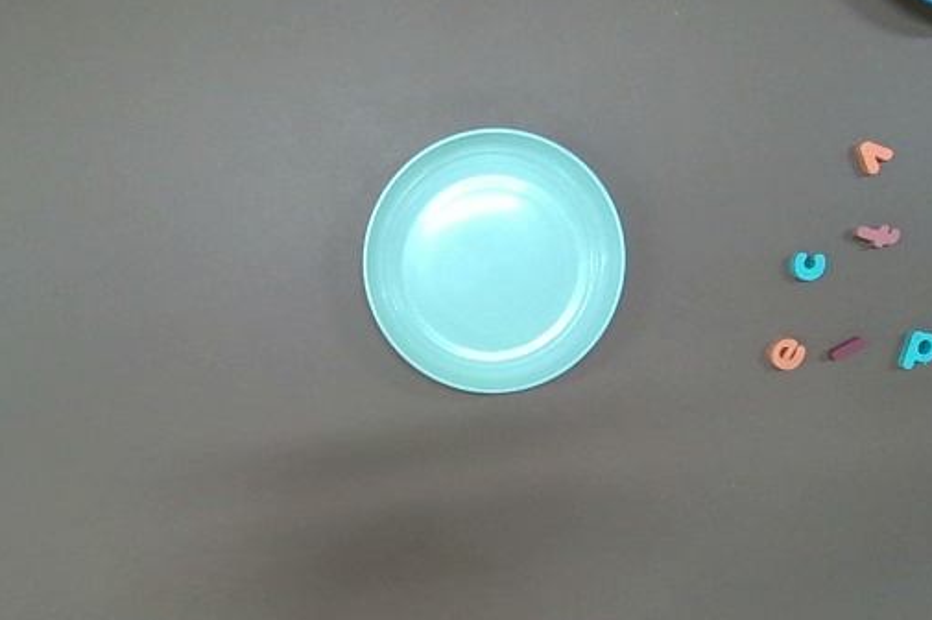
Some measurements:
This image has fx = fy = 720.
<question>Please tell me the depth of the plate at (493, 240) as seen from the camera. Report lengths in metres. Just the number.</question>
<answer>0.555</answer>
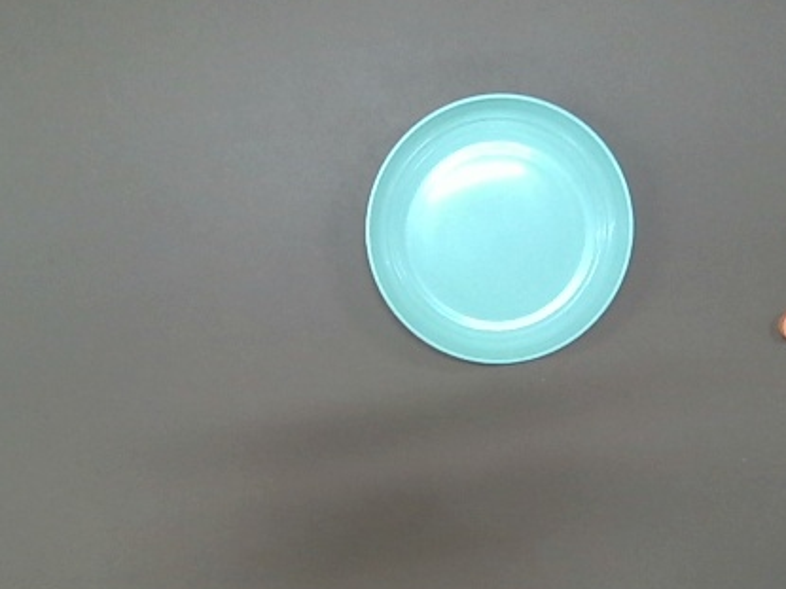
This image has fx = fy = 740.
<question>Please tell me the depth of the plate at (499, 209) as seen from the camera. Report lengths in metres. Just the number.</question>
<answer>0.559</answer>
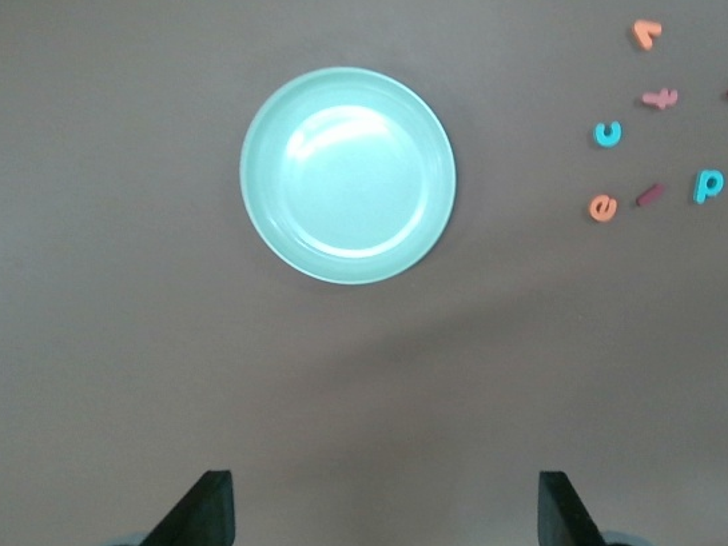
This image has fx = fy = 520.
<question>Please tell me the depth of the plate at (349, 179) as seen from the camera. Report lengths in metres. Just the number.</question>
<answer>0.498</answer>
